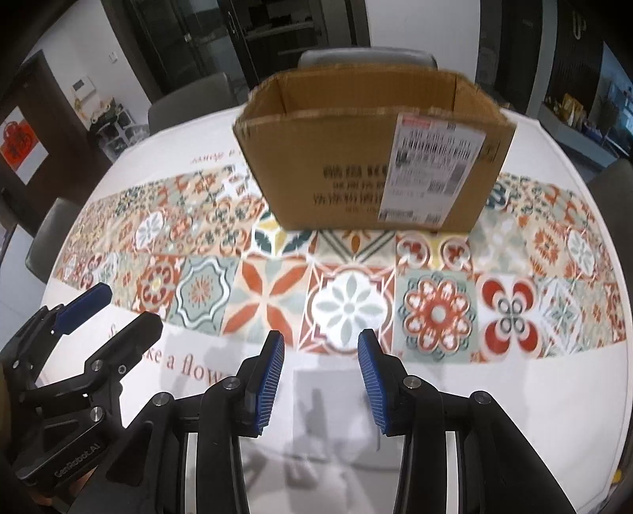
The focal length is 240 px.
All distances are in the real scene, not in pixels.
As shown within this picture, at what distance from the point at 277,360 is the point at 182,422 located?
55 millimetres

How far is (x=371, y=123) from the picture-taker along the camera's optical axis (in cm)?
14.8

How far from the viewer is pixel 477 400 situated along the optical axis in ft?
0.217

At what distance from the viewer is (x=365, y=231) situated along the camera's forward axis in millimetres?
273

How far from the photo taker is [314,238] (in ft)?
0.921

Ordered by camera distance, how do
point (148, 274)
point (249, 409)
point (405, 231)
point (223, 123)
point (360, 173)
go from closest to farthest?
point (249, 409), point (360, 173), point (405, 231), point (148, 274), point (223, 123)

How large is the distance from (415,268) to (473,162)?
125 mm

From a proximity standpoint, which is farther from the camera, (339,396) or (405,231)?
(405,231)

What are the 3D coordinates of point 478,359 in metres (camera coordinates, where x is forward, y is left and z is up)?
(0.188, -0.153, -0.084)

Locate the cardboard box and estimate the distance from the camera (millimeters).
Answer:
(375, 158), 177 millimeters

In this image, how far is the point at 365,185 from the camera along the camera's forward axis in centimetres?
20.6

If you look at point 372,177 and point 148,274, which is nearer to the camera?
point 372,177

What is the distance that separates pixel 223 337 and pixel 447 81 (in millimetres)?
397

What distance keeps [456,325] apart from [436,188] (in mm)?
132

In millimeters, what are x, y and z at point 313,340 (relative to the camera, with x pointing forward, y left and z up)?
(227, 6, -65)

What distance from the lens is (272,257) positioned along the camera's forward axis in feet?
0.914

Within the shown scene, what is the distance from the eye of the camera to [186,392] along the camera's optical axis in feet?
0.721

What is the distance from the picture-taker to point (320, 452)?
177mm
